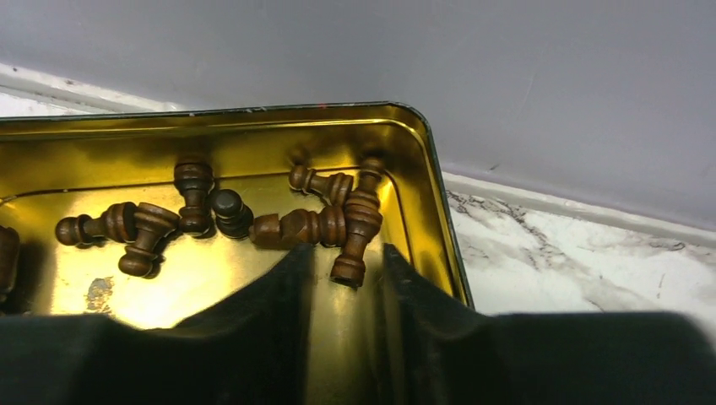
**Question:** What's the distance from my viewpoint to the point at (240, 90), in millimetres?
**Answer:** Roughly 169 mm from the viewpoint.

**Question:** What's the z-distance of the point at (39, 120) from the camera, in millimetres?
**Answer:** It's 115 mm away.

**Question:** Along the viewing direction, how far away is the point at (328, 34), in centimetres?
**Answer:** About 13.3 cm from the camera.

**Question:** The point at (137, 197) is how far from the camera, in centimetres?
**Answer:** The point at (137, 197) sits about 15.5 cm away.

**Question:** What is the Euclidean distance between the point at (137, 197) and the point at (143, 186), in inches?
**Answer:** My estimate is 0.2 in.

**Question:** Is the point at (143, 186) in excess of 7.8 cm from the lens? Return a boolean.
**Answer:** true

